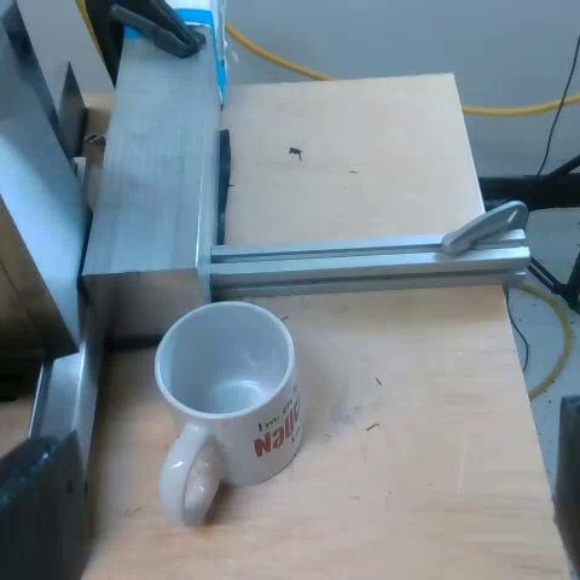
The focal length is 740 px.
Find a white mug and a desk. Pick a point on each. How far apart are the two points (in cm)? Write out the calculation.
White mug: pixel (230, 375), depth ≈ 48.7 cm
Desk: pixel (387, 157), depth ≈ 66.0 cm
Gap across the image ≈ 21.7 cm
Depth gap = 66.0 - 48.7 = 17.3 cm
Straight-line distance = √(gap across the image² + depth gap²) = √(21.7² + 17.3²) = 27.8 cm
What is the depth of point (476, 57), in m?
1.32
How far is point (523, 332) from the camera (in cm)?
137.9
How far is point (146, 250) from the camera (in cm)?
49.9
